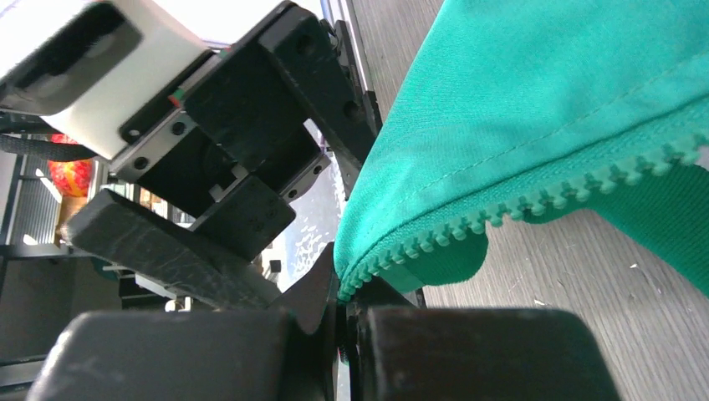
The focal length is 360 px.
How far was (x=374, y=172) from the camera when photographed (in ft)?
0.368

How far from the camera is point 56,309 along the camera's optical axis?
10.710ft

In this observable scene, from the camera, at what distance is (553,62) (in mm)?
97

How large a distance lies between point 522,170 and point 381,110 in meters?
0.312

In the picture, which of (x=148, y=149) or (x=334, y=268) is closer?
(x=334, y=268)

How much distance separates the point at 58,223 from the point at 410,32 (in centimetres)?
413.8

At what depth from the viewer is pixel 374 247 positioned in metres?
0.098

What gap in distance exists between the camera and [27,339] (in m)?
3.094

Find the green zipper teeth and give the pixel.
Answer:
[518, 210]

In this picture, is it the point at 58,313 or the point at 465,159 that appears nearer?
the point at 465,159

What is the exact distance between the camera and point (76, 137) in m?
0.129

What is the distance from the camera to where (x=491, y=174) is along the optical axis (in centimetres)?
9.1

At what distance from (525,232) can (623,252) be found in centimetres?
5.5

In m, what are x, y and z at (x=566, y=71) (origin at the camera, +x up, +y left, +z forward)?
(0.035, -0.057, 0.094)

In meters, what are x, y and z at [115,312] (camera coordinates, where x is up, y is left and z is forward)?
(-0.010, 0.022, 0.034)

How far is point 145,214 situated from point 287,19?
90 mm

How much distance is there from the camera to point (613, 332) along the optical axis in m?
0.172

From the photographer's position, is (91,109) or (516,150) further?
(91,109)
